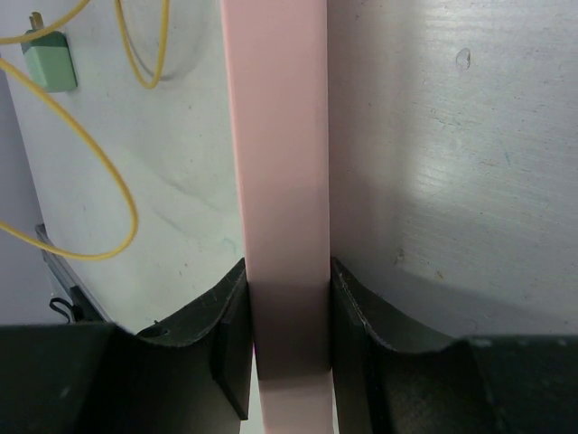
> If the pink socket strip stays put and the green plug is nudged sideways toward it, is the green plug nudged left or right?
right
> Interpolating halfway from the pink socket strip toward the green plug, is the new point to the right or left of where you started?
left
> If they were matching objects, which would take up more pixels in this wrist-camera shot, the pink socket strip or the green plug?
the pink socket strip
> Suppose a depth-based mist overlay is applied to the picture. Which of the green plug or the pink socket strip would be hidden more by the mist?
the green plug
